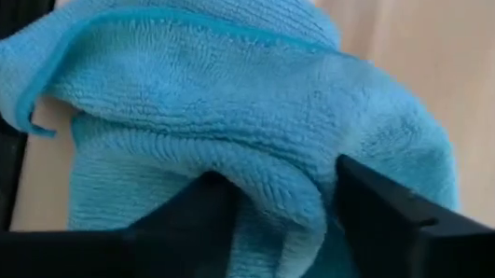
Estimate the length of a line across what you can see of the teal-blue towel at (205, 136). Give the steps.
True span ~ 10.9 cm
Opposite edges: (68, 216), (347, 55)
Span in the image = sqrt((347 - 68)**2 + (216 - 55)**2) = 322 px
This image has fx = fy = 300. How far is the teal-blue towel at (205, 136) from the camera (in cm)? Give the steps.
Distance = focal length * true span / span in the image = 300 * 10.9 / 322 = 10.2 cm
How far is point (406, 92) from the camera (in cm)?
10.5
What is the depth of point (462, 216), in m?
0.06
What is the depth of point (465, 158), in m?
0.13
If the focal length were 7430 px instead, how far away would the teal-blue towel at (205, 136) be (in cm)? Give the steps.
Distance = focal length * true span / span in the image = 7430 * 10.9 / 322 = 251.5 cm
